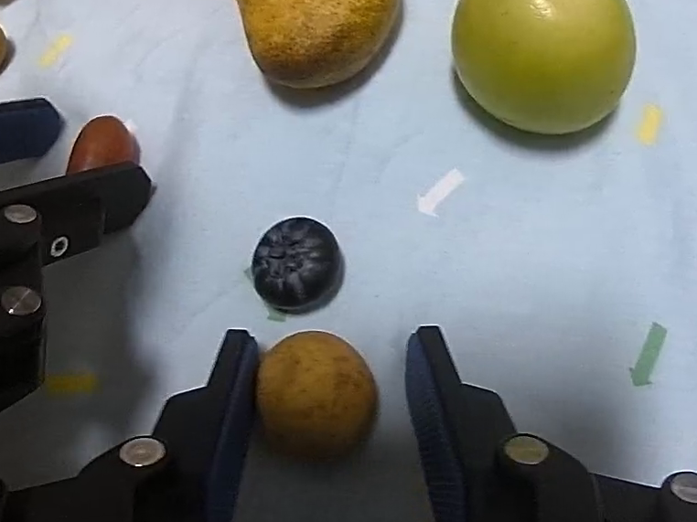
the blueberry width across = 0.021 m
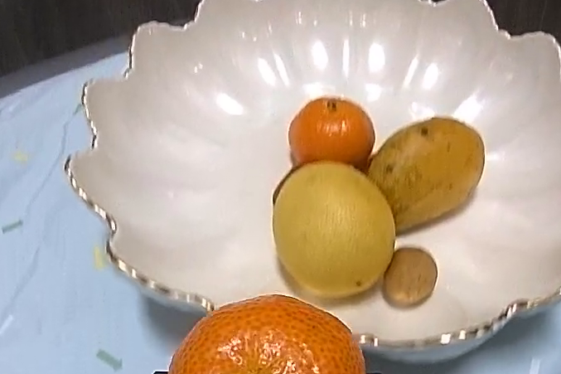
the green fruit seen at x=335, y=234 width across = 0.052 m
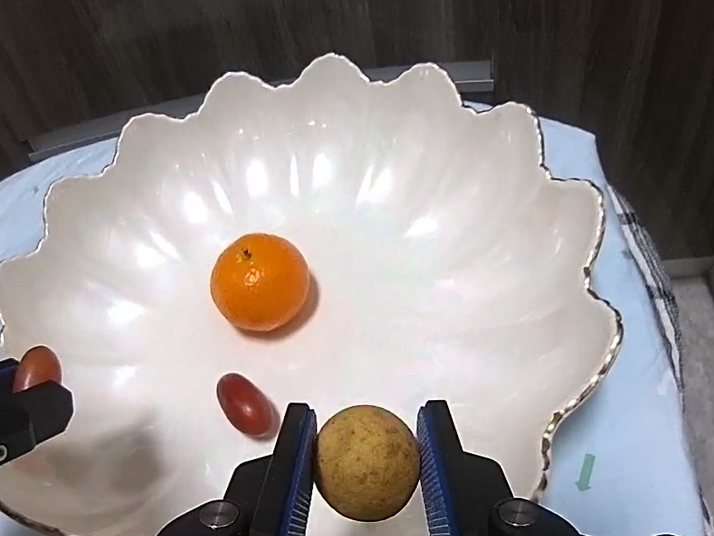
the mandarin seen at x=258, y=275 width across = 0.046 m
